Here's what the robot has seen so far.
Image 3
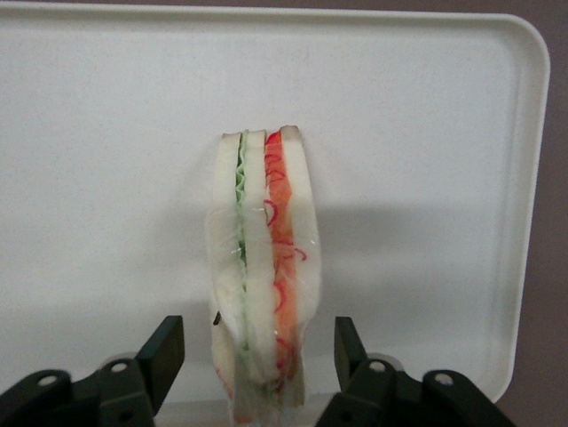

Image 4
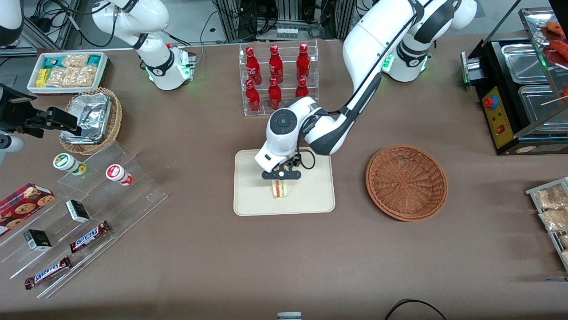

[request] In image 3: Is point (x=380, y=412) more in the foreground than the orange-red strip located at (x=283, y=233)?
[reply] Yes
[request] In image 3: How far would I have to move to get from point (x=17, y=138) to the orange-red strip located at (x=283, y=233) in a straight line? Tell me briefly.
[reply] Just about 169 mm.
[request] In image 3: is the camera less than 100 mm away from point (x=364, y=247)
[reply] No
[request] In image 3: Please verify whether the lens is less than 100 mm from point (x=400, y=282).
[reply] No
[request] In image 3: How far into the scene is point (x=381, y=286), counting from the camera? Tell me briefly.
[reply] Estimated at 232 mm.
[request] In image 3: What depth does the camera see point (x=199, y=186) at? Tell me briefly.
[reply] Approximately 211 mm.
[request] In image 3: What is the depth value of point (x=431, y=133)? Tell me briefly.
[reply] 217 mm, roughly.
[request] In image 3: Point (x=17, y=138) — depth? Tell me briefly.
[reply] The depth is 198 mm.
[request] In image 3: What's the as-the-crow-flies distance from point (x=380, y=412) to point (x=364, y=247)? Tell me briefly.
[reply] Around 147 mm.
